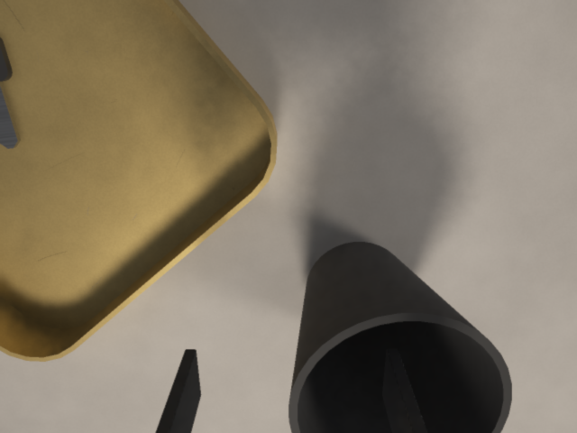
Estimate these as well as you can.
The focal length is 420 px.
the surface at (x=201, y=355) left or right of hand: left
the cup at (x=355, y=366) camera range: 0.207 m
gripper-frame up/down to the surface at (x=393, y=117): up 0.080 m
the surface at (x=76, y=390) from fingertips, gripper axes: left 0.125 m; down 0.074 m; forward 0.067 m
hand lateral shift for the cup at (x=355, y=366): right 0.032 m
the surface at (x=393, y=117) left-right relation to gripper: right
